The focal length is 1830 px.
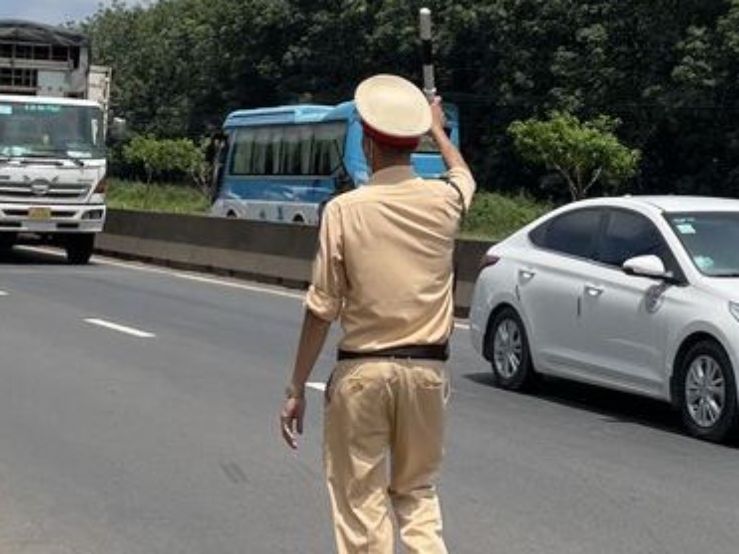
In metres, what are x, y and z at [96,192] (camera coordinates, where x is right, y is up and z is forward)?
(-4.29, 1.33, 29.13)

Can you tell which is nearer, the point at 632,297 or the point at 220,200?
the point at 632,297

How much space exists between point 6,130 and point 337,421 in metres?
24.1

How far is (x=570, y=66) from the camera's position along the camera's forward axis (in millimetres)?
55096

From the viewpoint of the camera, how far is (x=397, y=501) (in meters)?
5.72

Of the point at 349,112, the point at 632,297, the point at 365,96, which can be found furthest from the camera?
the point at 349,112

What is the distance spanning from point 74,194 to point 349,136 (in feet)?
32.2

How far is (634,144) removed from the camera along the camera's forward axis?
52981mm

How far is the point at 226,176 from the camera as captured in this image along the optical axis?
1729 inches

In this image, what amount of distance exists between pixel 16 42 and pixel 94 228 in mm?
3566

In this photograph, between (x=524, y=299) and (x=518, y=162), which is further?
(x=518, y=162)

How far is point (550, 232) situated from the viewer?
1320 cm

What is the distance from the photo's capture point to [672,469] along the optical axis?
985 cm

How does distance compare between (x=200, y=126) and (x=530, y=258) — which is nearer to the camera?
(x=530, y=258)

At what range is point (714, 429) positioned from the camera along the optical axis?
35.5ft

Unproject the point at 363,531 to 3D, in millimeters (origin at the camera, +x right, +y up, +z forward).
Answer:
(-18, -777, 5607)

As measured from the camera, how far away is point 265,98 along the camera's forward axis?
233ft

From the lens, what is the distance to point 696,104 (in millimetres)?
48664

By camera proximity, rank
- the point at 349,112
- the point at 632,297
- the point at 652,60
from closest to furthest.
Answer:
the point at 632,297
the point at 349,112
the point at 652,60

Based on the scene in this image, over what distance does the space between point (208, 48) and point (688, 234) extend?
2460 inches

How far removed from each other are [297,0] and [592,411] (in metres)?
57.2

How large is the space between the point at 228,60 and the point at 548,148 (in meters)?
27.4

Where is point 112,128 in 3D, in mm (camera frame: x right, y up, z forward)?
(-4075, 2355, 29388)
